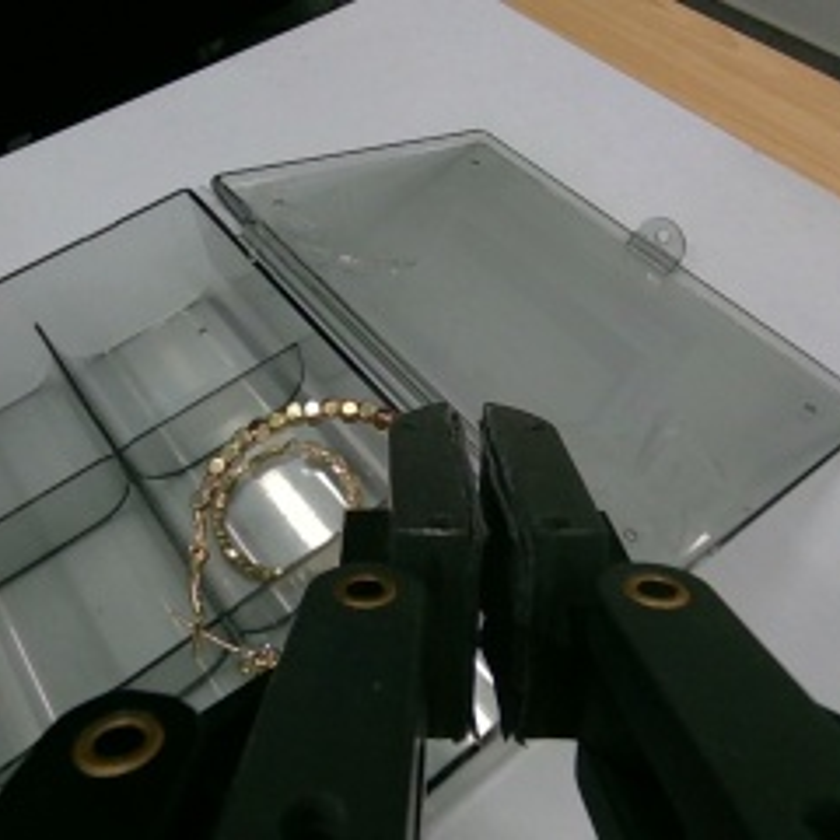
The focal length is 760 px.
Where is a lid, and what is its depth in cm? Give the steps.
Position in the image: (491, 292)
Opposite edges: (301, 162), (791, 481)
Size in the image = √((791 - 301)² + (481 - 162)²) = 585 px
True size ≈ 18.5 cm
Depth = focal length · true size / size in the image = 760 · 18.5 / 585 = 24.0 cm
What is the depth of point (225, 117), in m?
0.33
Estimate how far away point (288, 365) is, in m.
0.23
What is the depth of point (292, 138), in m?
0.32
